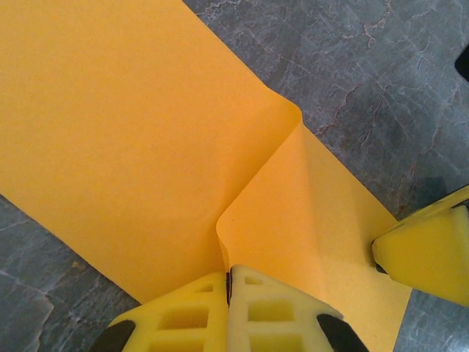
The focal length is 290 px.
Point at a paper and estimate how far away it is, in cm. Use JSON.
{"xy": [149, 149], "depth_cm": 10.0}
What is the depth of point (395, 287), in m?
0.129
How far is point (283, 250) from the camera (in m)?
0.111
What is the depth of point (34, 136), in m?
0.088
